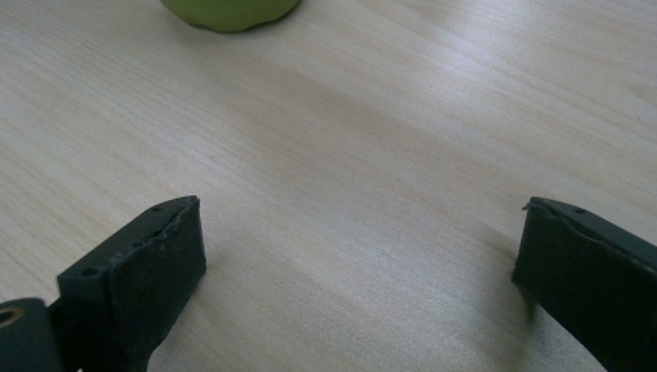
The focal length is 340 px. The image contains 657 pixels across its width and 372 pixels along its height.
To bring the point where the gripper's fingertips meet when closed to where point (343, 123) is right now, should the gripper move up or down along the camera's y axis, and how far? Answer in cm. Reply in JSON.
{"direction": "up", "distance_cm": 3.2}

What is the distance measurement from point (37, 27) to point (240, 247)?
0.14 metres

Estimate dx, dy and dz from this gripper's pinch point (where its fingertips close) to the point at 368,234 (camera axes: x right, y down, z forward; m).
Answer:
(0.004, 0.007, -0.007)

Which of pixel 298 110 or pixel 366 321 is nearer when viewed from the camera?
pixel 366 321

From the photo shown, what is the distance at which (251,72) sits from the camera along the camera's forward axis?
135 mm

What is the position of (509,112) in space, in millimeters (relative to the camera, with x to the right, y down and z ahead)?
(69, -28, 127)

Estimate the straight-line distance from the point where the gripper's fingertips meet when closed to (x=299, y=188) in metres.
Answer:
0.02

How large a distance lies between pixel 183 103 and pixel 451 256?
0.11m

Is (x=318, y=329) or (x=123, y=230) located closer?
(x=123, y=230)

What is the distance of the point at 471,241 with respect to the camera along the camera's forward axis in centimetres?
10.5

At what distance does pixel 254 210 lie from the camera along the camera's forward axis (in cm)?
10.9

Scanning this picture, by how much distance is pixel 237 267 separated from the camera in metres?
0.10

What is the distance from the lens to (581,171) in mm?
116

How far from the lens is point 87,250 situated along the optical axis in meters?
0.10

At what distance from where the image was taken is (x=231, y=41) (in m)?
0.14

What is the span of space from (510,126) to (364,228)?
6.9cm

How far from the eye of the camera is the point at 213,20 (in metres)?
0.14

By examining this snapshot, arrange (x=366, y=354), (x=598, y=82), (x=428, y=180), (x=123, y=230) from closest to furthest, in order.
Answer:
(x=123, y=230)
(x=366, y=354)
(x=428, y=180)
(x=598, y=82)

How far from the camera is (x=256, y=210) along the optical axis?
10.9cm

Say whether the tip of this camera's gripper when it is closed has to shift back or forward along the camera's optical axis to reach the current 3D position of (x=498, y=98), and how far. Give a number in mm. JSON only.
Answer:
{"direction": "forward", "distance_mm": 18}

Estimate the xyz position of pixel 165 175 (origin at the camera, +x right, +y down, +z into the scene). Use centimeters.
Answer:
(-5.5, -0.4, 11.4)

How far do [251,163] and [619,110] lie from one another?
14.0 cm

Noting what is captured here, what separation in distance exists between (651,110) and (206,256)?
17.0 cm

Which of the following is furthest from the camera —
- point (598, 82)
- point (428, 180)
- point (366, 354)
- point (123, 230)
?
point (598, 82)

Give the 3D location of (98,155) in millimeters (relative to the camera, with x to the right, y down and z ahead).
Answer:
(-80, -11, 117)

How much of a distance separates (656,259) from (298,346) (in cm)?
7.9
